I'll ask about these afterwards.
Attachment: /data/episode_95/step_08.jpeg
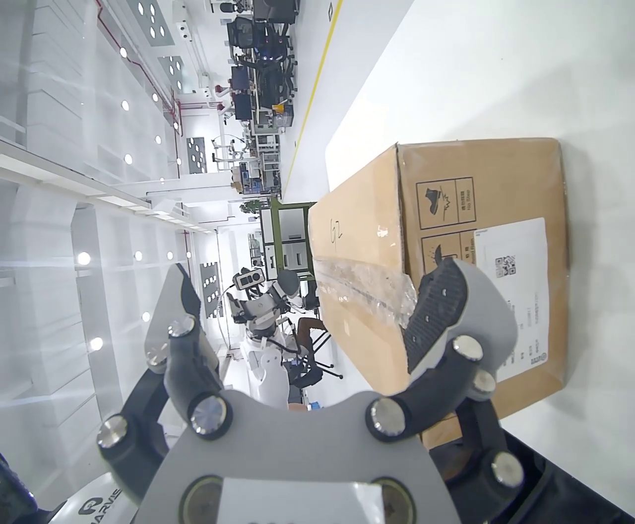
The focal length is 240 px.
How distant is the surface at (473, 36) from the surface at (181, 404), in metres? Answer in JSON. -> {"estimate_m": 0.41}
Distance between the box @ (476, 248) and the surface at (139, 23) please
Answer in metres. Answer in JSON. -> {"estimate_m": 7.72}
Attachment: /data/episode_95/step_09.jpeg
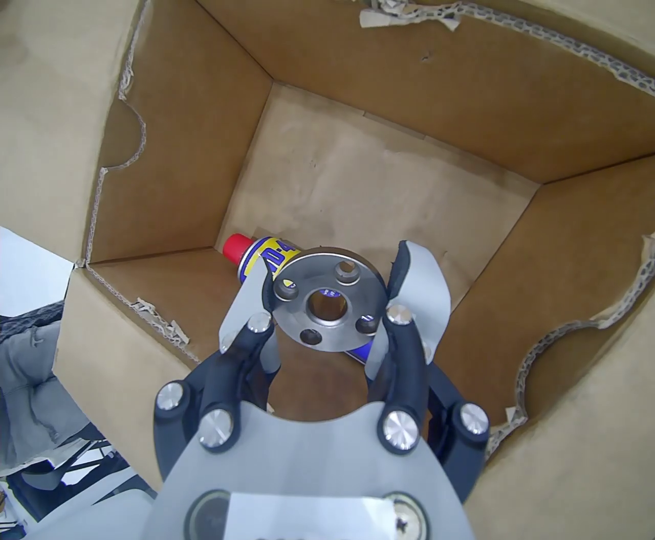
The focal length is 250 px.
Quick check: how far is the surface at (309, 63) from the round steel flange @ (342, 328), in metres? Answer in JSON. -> {"estimate_m": 0.21}
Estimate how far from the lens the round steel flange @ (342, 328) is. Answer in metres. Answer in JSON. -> {"estimate_m": 0.12}
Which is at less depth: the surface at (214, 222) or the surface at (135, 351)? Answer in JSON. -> {"estimate": "surface at (135, 351)"}
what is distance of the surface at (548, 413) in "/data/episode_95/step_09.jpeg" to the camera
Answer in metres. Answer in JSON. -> {"estimate_m": 0.10}
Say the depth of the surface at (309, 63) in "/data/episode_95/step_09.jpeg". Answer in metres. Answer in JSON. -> {"estimate_m": 0.19}
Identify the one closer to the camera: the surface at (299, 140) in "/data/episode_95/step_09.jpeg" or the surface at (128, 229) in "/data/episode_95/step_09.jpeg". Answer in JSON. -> {"estimate": "surface at (128, 229) in \"/data/episode_95/step_09.jpeg\""}
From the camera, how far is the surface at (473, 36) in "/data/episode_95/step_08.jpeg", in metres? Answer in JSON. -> {"estimate_m": 0.25}
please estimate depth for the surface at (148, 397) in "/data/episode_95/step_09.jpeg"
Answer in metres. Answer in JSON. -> {"estimate_m": 0.17}
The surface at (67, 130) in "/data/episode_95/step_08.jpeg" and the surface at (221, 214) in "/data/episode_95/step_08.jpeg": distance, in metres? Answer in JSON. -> {"estimate_m": 3.60}
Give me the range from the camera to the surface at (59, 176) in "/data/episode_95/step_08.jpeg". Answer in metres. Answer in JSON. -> {"estimate_m": 3.38}
